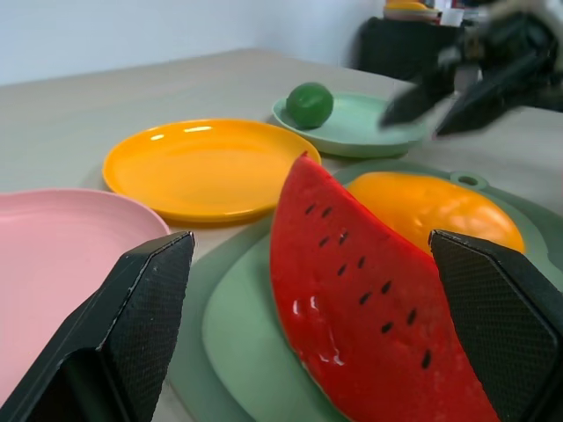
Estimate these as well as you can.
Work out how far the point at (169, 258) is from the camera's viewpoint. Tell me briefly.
8.4 cm.
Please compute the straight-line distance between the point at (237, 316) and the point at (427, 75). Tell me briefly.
I get 22.8 cm.
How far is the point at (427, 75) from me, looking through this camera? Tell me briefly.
About 26.8 cm from the camera.
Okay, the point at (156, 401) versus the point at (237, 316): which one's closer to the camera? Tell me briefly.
Closer: the point at (156, 401)
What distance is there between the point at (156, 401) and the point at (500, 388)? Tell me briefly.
Approximately 7.2 cm.
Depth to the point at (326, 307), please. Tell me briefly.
15.7 cm, roughly.
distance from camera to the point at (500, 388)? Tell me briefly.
7.1 cm from the camera.
